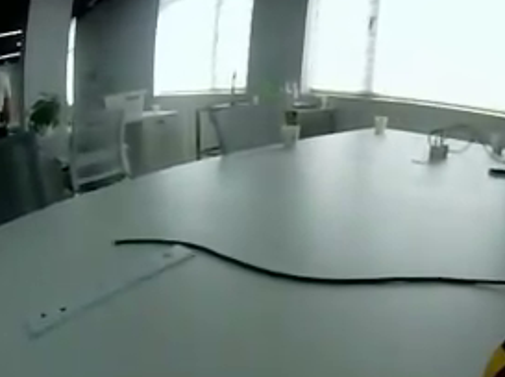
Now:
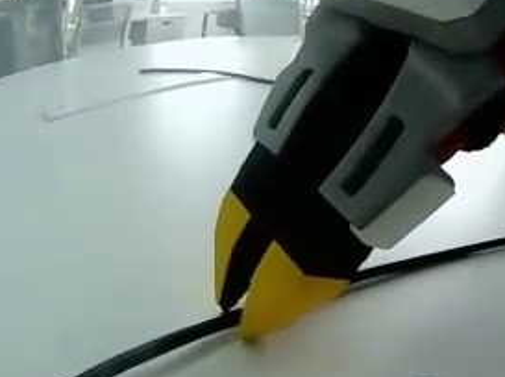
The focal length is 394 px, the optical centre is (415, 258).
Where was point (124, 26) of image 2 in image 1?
[119, 132]
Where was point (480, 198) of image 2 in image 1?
out of view
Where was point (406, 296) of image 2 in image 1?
out of view
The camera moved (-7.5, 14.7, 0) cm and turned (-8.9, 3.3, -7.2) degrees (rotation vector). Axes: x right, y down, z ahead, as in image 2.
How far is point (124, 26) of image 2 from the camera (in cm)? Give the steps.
In image 1: (119, 132)
Lens distortion: too large to triangulate
Estimated depth ~ 196.6 cm
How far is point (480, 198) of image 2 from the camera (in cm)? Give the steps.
In image 1: out of view, so can't triangulate
Estimated depth ~ 33.2 cm
